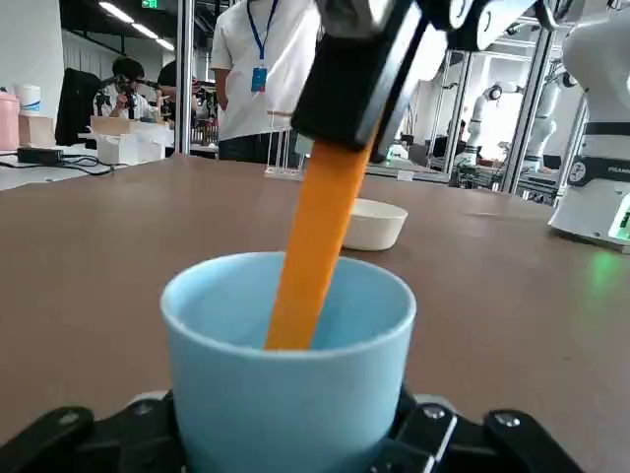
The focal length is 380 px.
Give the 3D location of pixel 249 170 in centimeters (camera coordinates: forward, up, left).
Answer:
(113.0, 21.0, 19.8)

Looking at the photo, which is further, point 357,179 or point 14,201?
point 14,201

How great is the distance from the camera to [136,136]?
1.087 m

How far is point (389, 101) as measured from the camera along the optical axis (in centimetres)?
10.8

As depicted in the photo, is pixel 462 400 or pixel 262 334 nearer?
pixel 262 334

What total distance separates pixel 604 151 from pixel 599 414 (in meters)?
0.612

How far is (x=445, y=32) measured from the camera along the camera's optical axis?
11.6 centimetres

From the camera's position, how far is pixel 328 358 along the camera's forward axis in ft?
0.247

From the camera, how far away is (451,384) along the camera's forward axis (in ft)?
0.740

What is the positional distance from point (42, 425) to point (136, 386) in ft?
0.322

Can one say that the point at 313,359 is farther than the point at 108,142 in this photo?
No

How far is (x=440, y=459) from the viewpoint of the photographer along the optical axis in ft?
0.298

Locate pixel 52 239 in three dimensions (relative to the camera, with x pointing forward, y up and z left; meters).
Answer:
(0.380, 0.002, 0.265)

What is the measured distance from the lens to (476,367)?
24.6 cm

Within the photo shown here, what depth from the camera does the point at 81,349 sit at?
215 mm

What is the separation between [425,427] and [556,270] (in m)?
0.477

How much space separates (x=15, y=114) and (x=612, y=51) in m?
1.410

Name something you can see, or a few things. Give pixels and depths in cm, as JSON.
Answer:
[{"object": "orange handle", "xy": [317, 246], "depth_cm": 11.0}]
